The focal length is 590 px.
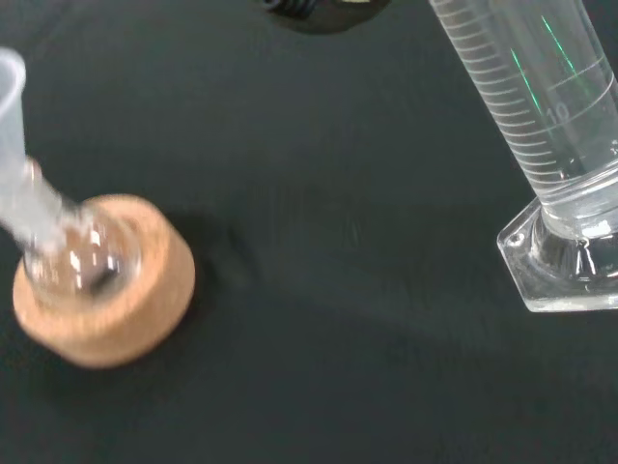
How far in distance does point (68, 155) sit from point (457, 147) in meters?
0.23

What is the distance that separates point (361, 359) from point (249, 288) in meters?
0.07

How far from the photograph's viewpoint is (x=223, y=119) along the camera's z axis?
352 millimetres

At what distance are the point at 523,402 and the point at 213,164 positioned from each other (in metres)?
0.20

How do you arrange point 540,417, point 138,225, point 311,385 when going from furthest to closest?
point 138,225 > point 311,385 > point 540,417

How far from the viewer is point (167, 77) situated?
388 millimetres

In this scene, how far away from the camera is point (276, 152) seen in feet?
1.07

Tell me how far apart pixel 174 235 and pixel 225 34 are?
0.18 m

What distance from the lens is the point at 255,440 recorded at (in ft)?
0.79

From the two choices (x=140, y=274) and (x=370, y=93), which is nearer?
(x=140, y=274)

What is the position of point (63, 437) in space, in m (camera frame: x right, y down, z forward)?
(-0.109, 0.090, 0.262)

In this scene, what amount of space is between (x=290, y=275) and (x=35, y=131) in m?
0.22

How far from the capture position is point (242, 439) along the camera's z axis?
0.24 meters

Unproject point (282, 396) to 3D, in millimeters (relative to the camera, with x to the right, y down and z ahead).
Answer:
(-12, 69, 247)

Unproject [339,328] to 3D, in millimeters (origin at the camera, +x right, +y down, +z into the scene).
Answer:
(12, 42, 258)

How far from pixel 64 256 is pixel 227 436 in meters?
0.10

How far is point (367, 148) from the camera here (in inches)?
12.28

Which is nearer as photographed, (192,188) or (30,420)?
(30,420)

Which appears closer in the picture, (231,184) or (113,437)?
(113,437)

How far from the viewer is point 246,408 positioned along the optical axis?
0.814 ft

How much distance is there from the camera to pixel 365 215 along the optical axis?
0.29 m

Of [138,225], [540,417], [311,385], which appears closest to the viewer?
[540,417]

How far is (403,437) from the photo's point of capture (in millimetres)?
227
